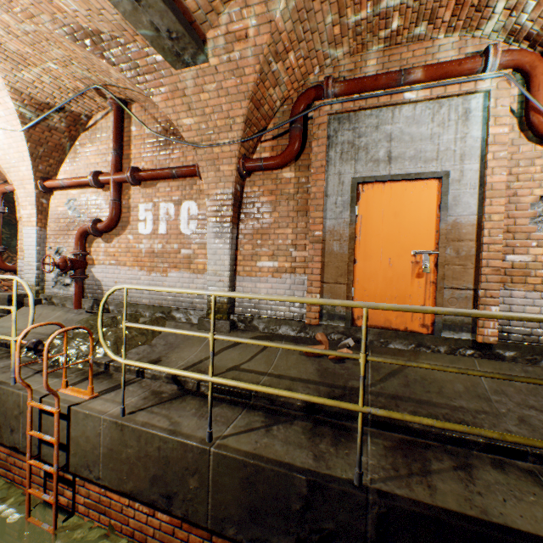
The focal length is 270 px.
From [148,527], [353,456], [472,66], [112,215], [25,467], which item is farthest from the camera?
[112,215]

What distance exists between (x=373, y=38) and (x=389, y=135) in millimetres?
1334

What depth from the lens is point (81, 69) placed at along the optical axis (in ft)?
15.2

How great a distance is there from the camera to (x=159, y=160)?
5309mm

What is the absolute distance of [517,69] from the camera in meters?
3.35

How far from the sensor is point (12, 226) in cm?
1290

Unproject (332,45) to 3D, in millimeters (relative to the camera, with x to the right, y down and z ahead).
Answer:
(854, -3182, 3820)

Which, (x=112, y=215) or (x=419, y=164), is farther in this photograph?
(x=112, y=215)

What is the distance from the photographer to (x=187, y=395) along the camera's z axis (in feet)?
10.4

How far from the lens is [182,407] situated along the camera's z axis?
2916 millimetres

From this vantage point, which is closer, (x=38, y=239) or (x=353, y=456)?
(x=353, y=456)

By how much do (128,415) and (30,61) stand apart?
5744mm

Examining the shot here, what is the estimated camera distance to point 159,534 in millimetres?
2557

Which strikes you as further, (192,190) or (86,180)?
(86,180)

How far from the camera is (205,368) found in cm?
369

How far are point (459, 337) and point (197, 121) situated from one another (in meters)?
4.94

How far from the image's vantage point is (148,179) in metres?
5.26

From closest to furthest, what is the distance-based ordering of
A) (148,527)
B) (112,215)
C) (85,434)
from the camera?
(148,527)
(85,434)
(112,215)

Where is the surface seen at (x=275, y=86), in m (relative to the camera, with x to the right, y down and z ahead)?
(0.06, -2.75, 4.05)

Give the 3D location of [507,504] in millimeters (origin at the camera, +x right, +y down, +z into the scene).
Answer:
(1601, 1578, 1840)

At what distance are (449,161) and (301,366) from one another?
11.1ft

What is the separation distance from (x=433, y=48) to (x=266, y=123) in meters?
2.51

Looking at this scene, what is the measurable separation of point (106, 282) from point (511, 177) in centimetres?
713
